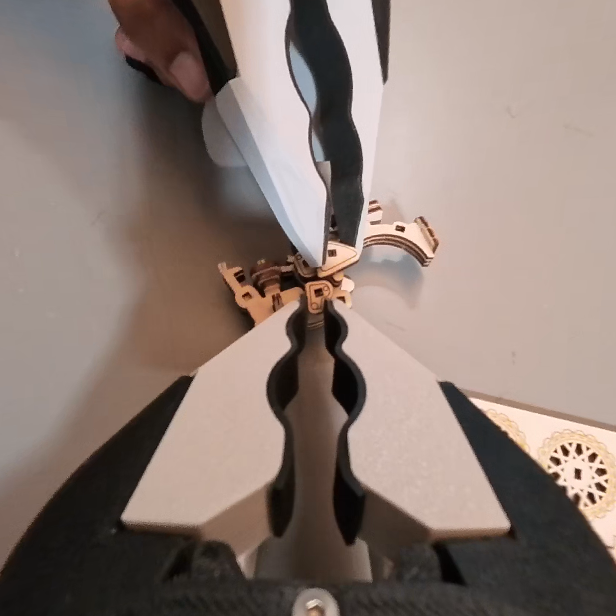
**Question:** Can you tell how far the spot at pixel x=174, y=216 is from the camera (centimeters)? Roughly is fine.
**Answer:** 20cm

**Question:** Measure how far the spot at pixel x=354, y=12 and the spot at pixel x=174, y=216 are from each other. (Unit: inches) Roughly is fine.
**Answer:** 4in

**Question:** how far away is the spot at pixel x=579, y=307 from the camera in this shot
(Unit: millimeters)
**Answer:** 182mm

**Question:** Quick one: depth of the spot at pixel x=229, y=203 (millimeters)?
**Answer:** 198mm

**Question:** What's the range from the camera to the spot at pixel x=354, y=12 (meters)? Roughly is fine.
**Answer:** 0.15m

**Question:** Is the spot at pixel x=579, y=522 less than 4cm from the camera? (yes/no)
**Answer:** No

